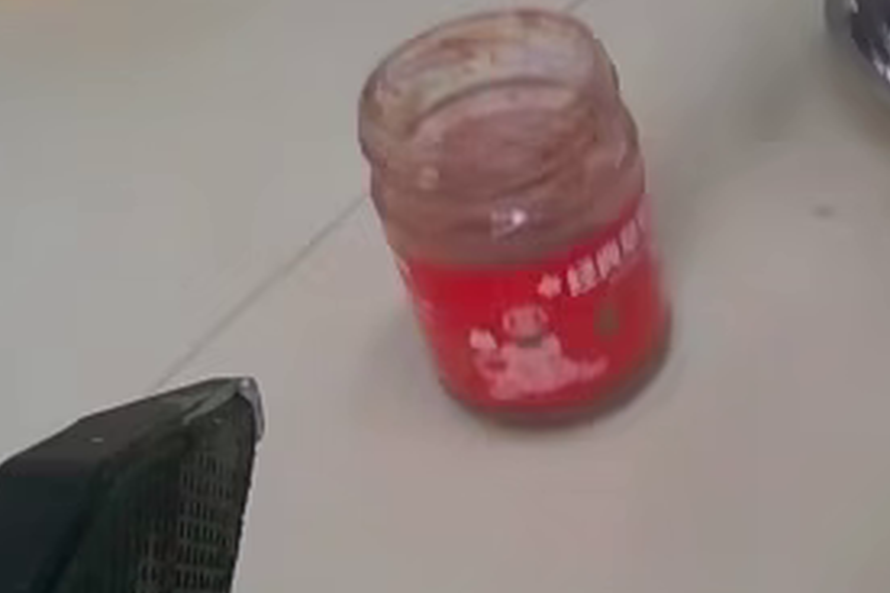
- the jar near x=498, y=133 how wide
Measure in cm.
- Approximately 5.4 cm.
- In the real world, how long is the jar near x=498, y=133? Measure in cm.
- Around 9.0 cm, longest side.
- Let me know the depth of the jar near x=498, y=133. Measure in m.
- That's 0.253 m.
